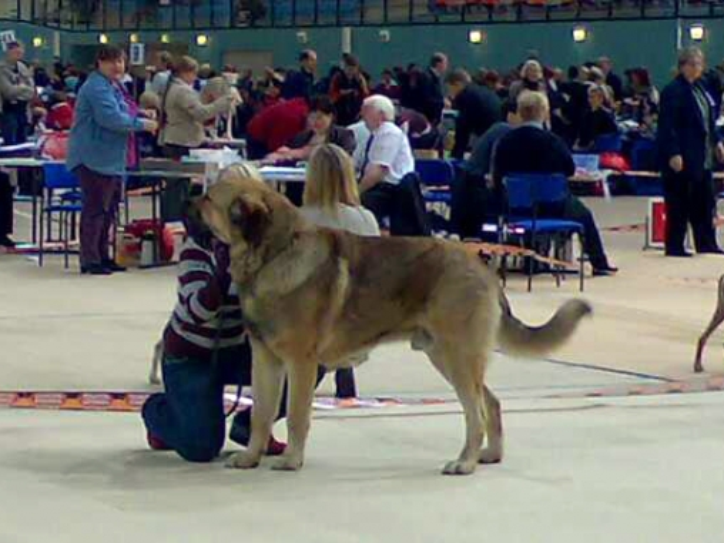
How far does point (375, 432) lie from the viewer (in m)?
7.84

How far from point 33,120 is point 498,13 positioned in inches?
568

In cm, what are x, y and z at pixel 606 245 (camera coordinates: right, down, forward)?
(228, -24, 1732)

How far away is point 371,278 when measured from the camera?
22.2 feet

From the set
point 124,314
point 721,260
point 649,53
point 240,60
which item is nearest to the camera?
point 124,314

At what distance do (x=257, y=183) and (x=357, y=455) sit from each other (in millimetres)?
1221

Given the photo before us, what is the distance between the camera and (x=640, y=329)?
11.8 meters

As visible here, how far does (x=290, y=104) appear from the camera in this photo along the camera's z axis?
1633 centimetres

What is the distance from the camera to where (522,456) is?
288 inches

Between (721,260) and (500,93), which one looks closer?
(721,260)

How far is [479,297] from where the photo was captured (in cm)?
678

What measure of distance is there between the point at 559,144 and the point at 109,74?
11.3ft

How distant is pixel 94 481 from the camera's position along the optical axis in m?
6.72

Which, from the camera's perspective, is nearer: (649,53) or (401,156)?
(401,156)

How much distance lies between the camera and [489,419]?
280 inches

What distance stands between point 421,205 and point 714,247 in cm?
407

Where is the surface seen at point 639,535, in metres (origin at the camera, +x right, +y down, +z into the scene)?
(0.88, 0.84, 5.90)

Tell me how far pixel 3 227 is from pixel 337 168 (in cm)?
915

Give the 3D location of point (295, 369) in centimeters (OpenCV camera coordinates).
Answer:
(-24, 36, 673)

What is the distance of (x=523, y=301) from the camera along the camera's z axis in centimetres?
1304

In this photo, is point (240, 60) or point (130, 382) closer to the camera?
point (130, 382)

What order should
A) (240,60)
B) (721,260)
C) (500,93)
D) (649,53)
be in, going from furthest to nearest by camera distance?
(240,60)
(649,53)
(500,93)
(721,260)

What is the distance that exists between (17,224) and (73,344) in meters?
8.83
